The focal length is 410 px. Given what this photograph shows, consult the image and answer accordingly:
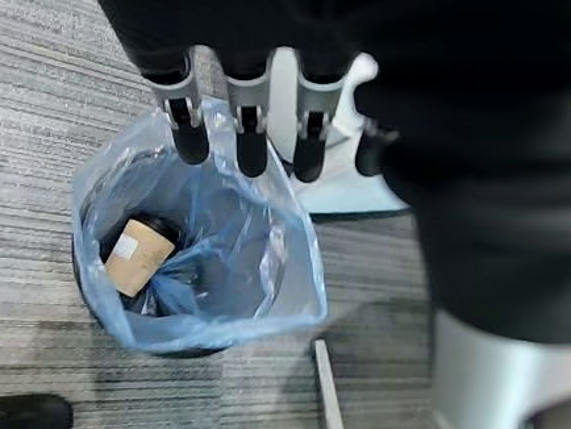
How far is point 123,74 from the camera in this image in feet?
2.154

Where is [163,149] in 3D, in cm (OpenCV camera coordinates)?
(-14.1, -7.6, 49.8)

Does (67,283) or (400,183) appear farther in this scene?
(67,283)

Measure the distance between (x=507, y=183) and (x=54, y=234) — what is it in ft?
2.083

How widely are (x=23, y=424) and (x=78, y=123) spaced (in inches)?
15.75

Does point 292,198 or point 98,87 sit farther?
point 98,87

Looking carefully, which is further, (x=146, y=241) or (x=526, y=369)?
(x=146, y=241)

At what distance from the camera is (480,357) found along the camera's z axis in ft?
0.204

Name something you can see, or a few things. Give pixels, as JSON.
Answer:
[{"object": "blue plastic bag", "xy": [200, 261]}]

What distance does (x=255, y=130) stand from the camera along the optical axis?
188 mm

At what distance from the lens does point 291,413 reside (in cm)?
67.5

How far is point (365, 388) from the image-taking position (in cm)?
74.3

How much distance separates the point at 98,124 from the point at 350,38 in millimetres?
643

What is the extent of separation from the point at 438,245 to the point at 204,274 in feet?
1.924

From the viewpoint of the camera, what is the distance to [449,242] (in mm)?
58

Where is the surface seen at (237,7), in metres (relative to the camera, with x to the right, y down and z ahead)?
(-0.008, -0.038, 0.078)

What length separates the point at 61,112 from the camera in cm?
61.6

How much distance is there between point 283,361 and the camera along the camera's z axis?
0.685 metres
